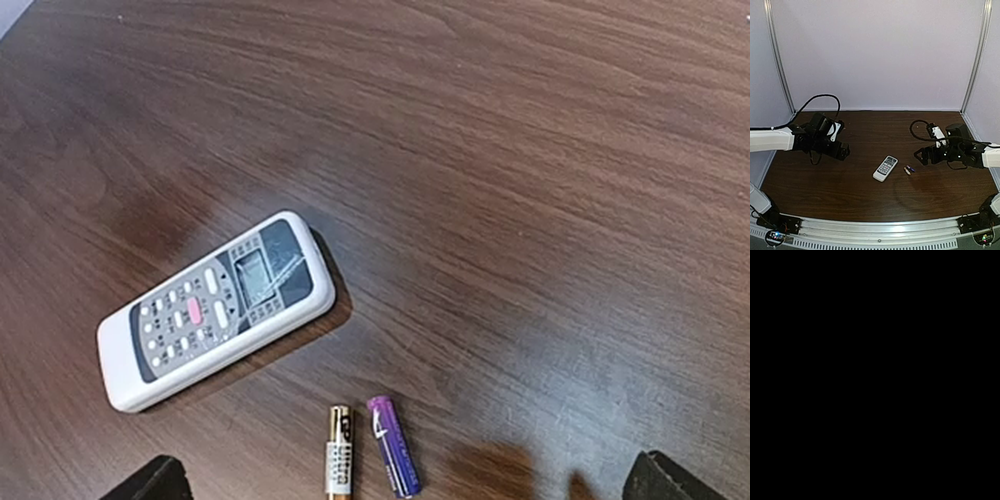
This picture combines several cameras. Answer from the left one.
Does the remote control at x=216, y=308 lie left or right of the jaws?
Left, I think.
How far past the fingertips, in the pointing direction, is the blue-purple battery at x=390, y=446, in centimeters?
The blue-purple battery at x=390, y=446 is 7.7 centimeters ahead.
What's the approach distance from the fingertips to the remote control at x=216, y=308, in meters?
That'd be 0.131 meters.
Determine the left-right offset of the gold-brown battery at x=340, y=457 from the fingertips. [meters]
0.027 meters to the left, more or less.
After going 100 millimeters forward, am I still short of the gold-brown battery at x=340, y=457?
No
